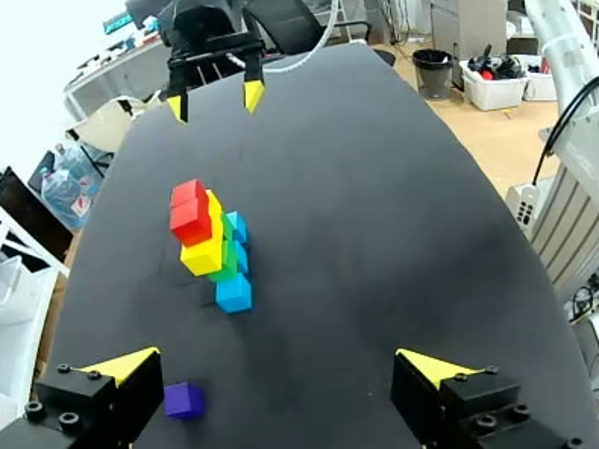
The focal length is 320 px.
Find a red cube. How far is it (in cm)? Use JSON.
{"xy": [191, 216], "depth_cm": 28.7}
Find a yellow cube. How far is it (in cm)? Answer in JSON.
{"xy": [205, 257], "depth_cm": 29.9}
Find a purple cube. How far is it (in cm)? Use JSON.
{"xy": [181, 398], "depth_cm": 27.2}
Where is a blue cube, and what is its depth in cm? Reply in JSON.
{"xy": [232, 295], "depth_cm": 32.9}
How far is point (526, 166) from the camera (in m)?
1.208
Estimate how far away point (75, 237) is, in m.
1.962
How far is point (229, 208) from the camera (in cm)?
45.8
